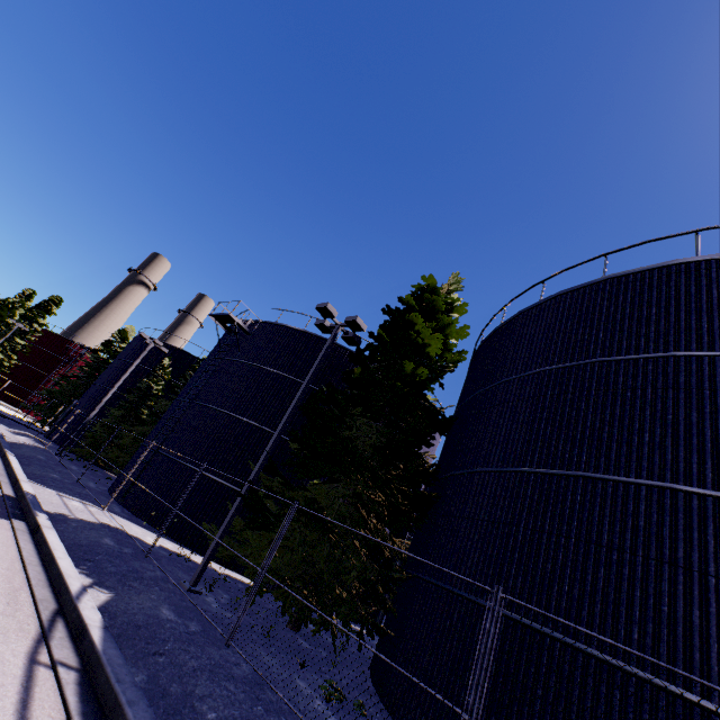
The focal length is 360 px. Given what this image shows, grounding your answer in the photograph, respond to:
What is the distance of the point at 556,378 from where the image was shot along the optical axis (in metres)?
9.85

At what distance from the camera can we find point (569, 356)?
995 centimetres

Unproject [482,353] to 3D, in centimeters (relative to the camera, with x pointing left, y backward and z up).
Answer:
(-501, -1478, 25)

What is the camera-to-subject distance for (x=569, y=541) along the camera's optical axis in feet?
23.7

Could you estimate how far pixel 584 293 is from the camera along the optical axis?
10.9m

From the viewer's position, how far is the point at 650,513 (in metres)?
6.66

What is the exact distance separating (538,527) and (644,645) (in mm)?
2402

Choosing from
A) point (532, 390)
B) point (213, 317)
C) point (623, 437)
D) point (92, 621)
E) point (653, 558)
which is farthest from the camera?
point (213, 317)

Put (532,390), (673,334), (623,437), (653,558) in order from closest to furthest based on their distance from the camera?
(653,558), (623,437), (673,334), (532,390)

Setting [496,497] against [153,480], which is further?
[153,480]

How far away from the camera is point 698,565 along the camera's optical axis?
19.4ft

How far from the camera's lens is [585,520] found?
7.27m

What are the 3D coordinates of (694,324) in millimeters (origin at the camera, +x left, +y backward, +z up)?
(-7655, -8234, 811)

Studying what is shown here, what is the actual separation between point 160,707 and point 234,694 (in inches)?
51.0

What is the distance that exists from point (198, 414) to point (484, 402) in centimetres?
1515

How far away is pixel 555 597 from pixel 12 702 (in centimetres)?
808

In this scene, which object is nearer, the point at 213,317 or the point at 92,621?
the point at 92,621

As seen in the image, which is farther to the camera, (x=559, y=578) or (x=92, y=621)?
(x=559, y=578)

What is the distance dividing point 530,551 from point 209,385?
1832 centimetres

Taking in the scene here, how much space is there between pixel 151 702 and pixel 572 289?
13497 mm

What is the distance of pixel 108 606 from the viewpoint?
23.7 feet

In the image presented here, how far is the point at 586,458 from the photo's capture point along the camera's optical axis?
7965 mm

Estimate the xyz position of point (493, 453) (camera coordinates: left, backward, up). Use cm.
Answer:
(-377, -1018, -266)
